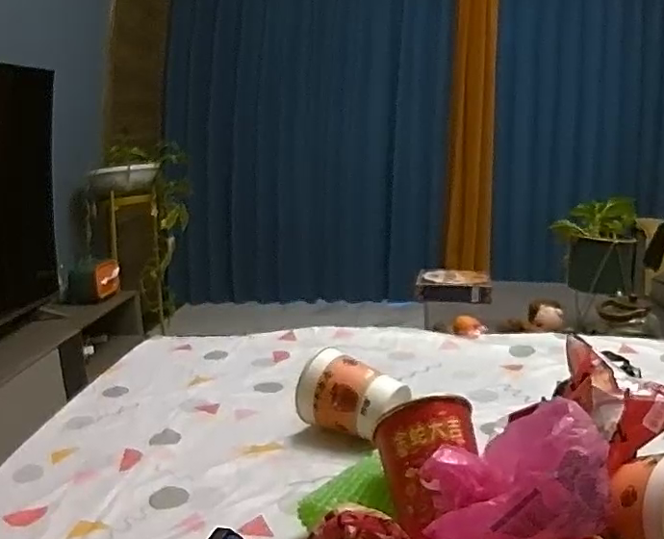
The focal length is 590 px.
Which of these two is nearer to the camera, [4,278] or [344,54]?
[4,278]

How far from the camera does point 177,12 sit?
336.3 centimetres

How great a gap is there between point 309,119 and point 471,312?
195.9 cm

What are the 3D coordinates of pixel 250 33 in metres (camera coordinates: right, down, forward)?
(-0.548, -1.423, 3.336)

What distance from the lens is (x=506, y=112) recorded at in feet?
10.573

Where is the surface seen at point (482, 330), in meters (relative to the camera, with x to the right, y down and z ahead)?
(0.357, 0.143, 1.358)

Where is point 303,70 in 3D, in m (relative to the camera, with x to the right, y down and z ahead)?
(-0.211, -1.167, 3.332)

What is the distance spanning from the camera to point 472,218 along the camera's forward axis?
3.325 m

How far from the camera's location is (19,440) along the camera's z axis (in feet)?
4.747

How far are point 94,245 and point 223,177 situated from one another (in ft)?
3.984

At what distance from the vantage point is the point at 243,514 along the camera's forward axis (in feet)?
1.267

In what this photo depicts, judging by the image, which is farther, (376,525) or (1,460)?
(1,460)

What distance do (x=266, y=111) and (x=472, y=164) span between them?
124.2 centimetres

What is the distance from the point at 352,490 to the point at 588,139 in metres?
3.313

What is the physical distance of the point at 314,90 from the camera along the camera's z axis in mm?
3344

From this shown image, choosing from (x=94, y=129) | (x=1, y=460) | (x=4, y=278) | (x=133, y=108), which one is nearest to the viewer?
(x=1, y=460)

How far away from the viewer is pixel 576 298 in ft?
4.889

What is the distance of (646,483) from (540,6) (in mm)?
3449

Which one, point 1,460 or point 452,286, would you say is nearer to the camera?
point 1,460

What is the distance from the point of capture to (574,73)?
10.265ft

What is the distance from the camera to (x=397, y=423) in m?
0.341

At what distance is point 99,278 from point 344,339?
1.622 m

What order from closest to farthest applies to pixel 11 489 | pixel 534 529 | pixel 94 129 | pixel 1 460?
pixel 534 529
pixel 11 489
pixel 1 460
pixel 94 129
